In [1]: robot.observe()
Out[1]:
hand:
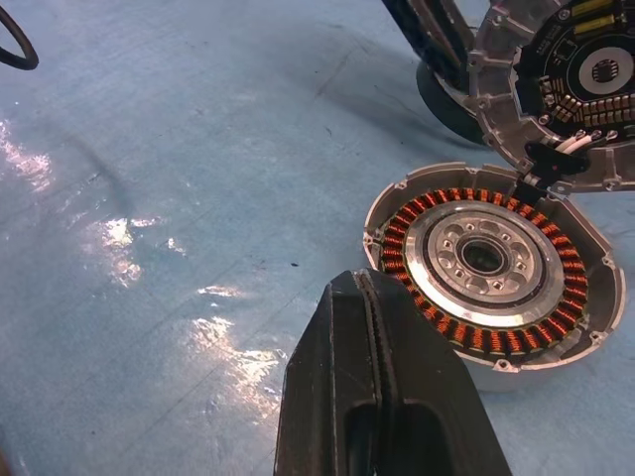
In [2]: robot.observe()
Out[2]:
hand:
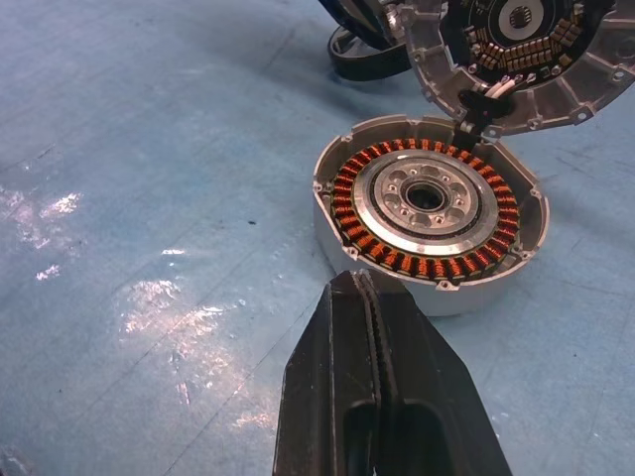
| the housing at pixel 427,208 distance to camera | 172mm |
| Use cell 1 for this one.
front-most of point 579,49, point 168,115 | point 579,49 |
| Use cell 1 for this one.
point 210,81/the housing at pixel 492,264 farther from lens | point 210,81 |
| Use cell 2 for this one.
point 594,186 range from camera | 209mm |
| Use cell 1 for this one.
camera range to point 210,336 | 160mm |
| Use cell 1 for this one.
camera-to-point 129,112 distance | 250mm |
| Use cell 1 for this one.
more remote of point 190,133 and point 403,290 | point 190,133 |
